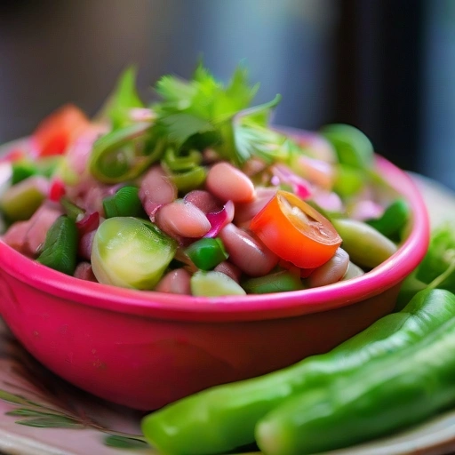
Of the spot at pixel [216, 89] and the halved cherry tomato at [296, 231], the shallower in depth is the halved cherry tomato at [296, 231].
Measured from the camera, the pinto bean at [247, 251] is 27.0 cm away.
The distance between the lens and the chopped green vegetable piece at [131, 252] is 26.5 cm.
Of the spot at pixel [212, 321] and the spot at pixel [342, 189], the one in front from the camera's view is the spot at pixel [212, 321].
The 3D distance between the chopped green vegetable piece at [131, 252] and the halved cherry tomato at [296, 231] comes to 4.4 cm.
